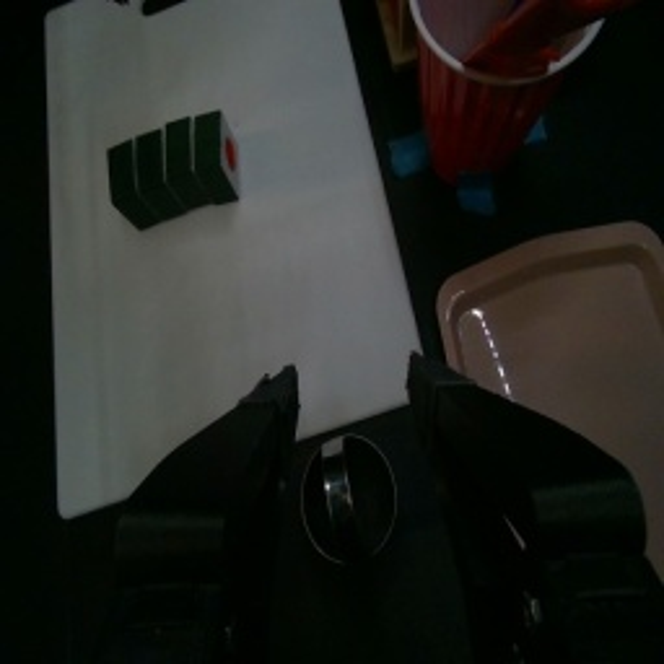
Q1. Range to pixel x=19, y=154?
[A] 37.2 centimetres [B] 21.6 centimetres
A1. [A] 37.2 centimetres

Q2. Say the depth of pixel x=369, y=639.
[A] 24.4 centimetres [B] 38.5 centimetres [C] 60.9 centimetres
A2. [A] 24.4 centimetres

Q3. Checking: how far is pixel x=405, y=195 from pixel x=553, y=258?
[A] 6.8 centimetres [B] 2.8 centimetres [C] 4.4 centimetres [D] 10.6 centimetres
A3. [D] 10.6 centimetres

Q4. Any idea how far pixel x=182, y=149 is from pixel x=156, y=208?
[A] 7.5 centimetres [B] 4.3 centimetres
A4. [B] 4.3 centimetres

